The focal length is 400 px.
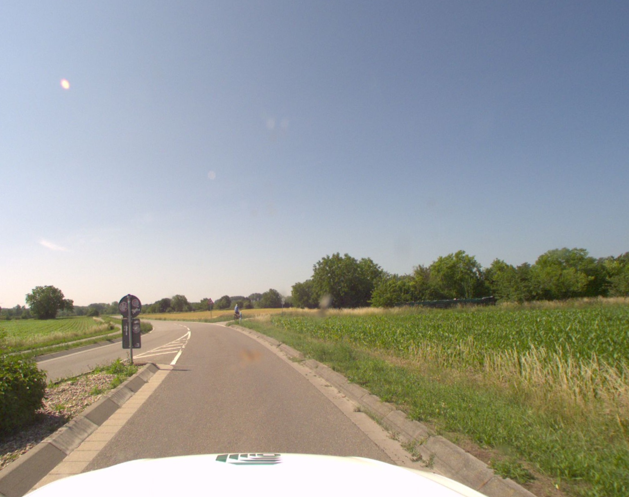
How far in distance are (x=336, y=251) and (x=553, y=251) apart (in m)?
33.2

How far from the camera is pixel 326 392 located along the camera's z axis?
6766 millimetres

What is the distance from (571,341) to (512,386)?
8.12 m

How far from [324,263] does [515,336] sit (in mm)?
57069

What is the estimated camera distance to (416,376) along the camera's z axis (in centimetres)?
773

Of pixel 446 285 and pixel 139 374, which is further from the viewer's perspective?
pixel 446 285

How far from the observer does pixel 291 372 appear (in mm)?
8685

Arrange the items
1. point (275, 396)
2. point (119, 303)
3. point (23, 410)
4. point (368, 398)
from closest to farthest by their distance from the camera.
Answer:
point (23, 410), point (368, 398), point (275, 396), point (119, 303)

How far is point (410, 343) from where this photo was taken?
1458 centimetres

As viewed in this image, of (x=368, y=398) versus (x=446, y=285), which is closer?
(x=368, y=398)

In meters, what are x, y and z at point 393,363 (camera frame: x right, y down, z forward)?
(1.74, 2.61, 9.27)

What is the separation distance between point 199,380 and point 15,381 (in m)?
4.00

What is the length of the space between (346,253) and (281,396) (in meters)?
67.7

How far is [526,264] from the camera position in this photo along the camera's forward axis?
53.3 metres

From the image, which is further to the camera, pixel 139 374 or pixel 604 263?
pixel 604 263

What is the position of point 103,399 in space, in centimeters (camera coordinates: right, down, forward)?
(-317, 222, 532)

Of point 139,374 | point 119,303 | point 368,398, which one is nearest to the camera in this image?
point 368,398

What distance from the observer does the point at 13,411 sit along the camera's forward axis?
3870 mm

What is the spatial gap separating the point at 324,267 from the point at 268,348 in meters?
57.0

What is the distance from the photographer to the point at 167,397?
617 centimetres

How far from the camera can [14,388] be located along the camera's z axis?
399 cm

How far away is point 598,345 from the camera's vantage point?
1262 cm

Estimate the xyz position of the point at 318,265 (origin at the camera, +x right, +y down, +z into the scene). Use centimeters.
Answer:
(34, 305, 7274)
